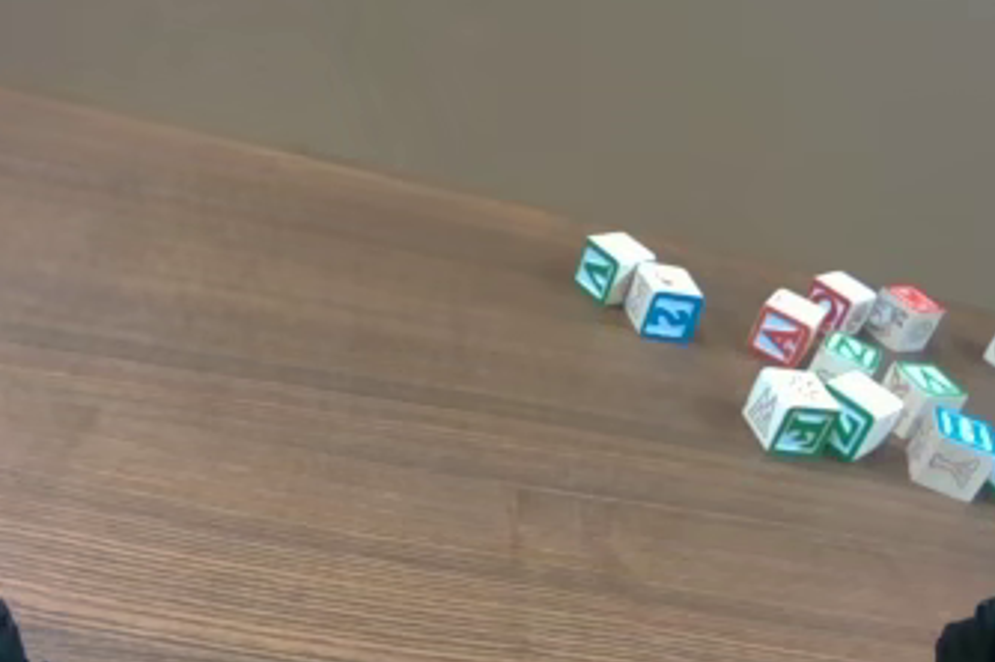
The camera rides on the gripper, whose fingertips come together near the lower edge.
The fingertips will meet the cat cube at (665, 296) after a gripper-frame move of 3.5 inches right, 5.8 inches down and 15.5 inches forward.
